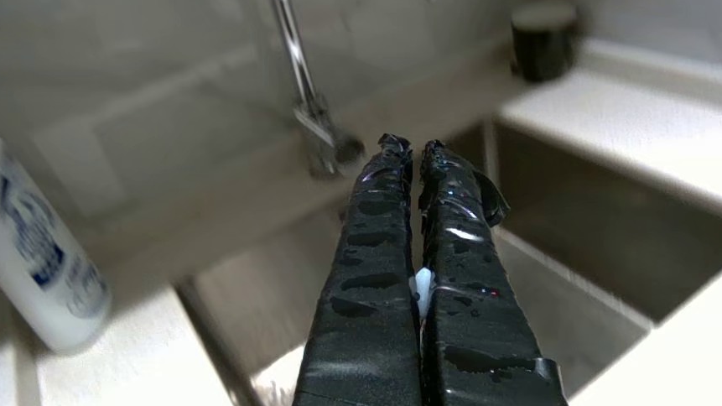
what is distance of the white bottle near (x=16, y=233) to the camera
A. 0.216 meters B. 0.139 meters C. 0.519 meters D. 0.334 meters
C.

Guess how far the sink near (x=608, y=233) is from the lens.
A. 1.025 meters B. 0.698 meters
B.

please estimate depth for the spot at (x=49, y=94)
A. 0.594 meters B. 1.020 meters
A.

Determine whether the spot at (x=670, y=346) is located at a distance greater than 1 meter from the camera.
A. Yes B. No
B.

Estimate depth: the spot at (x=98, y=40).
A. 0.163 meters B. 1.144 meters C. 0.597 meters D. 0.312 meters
C.

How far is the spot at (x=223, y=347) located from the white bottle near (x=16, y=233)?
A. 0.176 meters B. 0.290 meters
B.

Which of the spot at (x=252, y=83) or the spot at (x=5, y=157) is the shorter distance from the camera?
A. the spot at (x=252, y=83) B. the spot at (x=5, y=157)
B.

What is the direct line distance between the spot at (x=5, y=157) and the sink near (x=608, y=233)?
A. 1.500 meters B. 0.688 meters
B.

